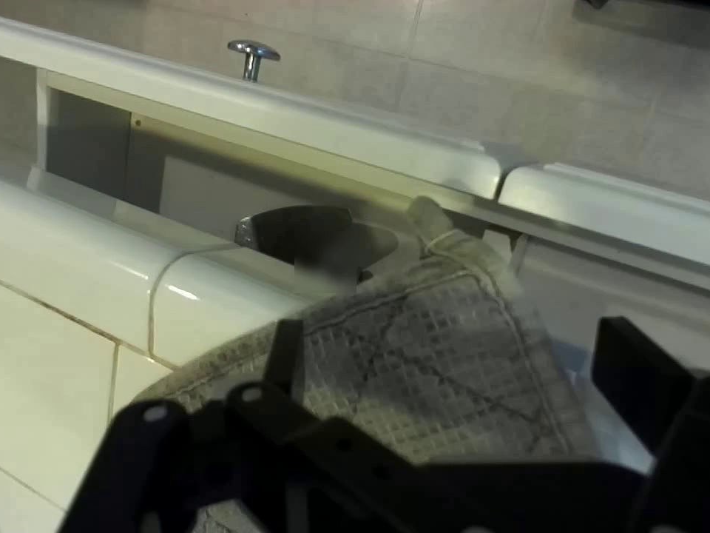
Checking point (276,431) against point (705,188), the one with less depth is point (276,431).
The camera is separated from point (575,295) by 0.315 m.
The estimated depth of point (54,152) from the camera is 0.406 m.
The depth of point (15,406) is 0.269 m.
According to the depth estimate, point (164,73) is 0.278 m from the camera.
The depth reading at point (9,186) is 0.256 m.
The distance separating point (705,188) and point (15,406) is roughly 1.014 m.
